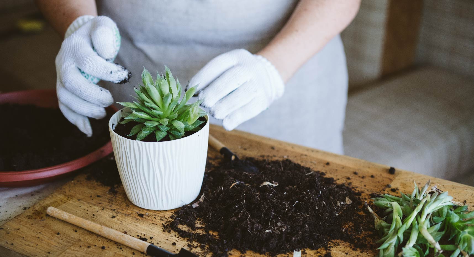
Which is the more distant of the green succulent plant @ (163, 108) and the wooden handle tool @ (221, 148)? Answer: The wooden handle tool.
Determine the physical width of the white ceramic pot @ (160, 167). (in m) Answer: 0.121 m.
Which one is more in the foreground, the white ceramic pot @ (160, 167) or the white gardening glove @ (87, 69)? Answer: The white ceramic pot.
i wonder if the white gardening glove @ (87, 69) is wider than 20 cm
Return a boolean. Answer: False
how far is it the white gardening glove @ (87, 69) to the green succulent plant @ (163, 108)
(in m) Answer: 0.191 m.
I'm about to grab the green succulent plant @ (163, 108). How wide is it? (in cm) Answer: 11.4 cm.
